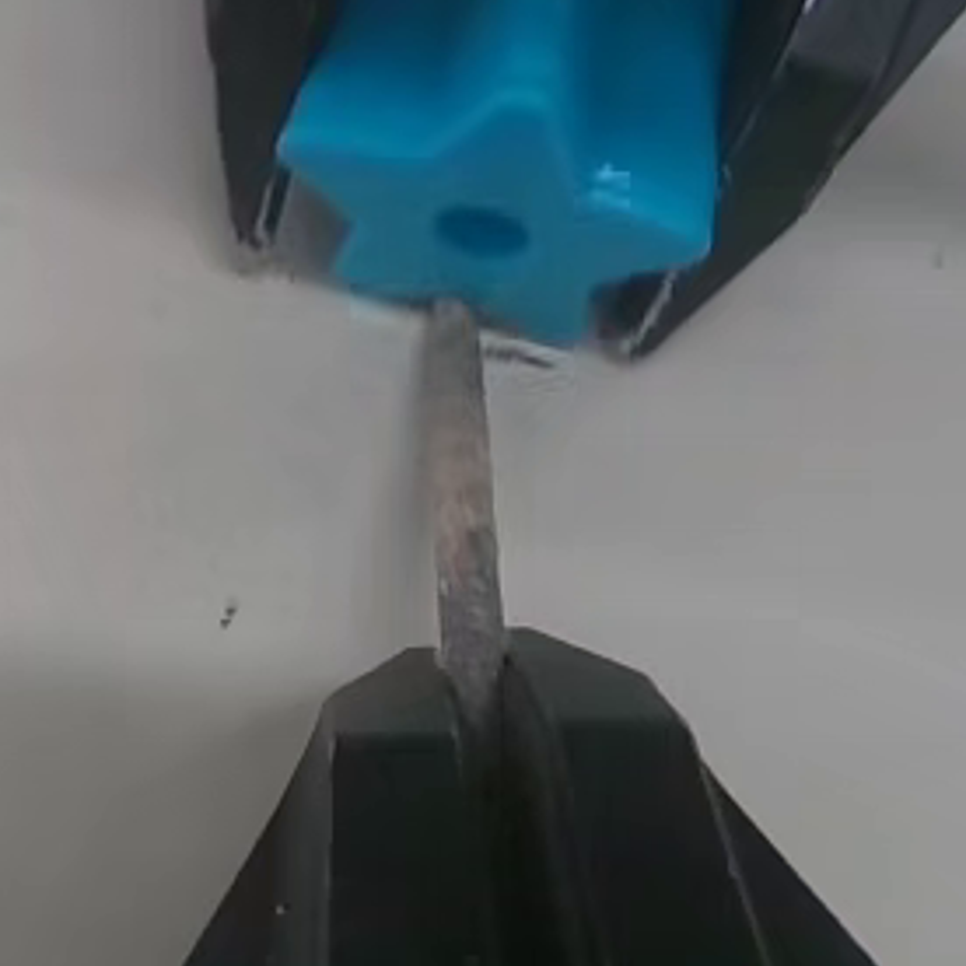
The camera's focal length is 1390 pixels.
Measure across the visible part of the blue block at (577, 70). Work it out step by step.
True size ≈ 2.9 cm
Endpoints: (341, 8), (720, 109)
Apparent size = sqrt((720 - 341)^2 + (109 - 8)^2) = 392 px
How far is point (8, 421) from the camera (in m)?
0.11
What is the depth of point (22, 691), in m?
0.10
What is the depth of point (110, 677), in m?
0.10
